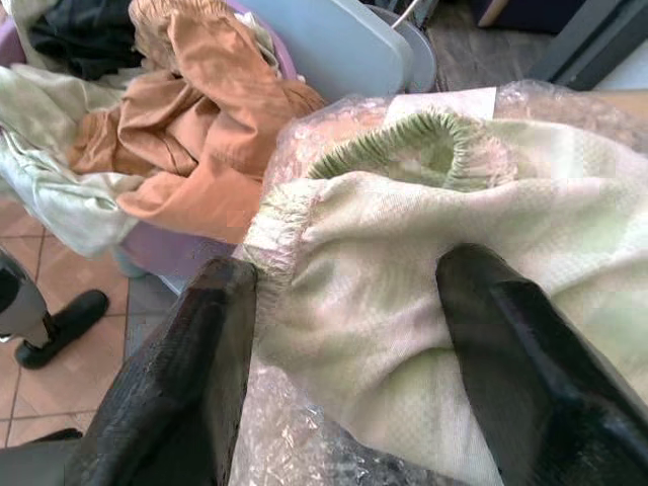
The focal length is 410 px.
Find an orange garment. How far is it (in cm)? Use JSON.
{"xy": [198, 132], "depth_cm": 38.3}
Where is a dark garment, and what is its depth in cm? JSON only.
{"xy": [88, 34], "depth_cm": 41.7}
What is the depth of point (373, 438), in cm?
9.5
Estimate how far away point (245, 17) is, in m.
0.442
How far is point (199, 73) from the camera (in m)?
0.345
